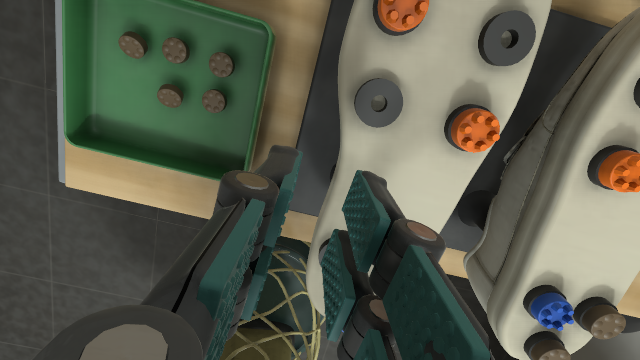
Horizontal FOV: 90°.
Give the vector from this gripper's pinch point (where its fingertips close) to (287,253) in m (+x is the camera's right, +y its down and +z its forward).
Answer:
(-0.099, 0.212, 0.883)

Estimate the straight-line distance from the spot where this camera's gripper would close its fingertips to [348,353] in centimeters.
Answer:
4.5

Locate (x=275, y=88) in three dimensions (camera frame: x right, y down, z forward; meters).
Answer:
(-0.044, -0.090, 0.315)

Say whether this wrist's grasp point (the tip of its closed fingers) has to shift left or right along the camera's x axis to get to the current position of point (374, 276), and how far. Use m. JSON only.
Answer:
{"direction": "right", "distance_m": 0.020}

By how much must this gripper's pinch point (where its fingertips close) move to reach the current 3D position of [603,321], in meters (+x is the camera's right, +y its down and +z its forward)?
(0.186, 0.071, 0.079)

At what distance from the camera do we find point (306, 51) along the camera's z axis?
30.3cm

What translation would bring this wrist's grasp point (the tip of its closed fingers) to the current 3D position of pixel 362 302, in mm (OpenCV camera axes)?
(17, 19, -25)

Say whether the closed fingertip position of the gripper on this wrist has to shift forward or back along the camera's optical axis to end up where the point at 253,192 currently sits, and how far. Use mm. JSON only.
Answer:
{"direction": "back", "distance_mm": 47}

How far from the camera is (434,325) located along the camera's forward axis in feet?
0.21

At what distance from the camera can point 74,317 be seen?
1.39 meters

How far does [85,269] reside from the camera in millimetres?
1307

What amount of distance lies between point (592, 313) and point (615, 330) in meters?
0.02

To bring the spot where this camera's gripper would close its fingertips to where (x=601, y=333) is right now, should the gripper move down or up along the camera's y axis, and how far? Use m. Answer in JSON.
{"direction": "down", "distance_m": 0.080}

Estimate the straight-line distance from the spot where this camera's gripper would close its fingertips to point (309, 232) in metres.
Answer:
0.25

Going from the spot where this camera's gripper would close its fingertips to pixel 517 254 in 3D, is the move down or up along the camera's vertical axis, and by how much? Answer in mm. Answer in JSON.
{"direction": "down", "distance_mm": 32}

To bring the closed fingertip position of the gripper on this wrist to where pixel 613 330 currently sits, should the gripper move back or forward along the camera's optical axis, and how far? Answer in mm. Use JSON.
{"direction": "forward", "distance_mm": 81}

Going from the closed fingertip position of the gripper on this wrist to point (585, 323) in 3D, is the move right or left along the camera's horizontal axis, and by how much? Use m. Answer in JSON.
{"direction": "right", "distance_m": 0.180}

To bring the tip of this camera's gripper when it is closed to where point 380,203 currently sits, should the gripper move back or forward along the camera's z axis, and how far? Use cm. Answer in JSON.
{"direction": "back", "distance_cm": 2.1}

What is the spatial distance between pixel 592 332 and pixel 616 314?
18mm

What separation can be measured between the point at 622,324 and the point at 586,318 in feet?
0.07
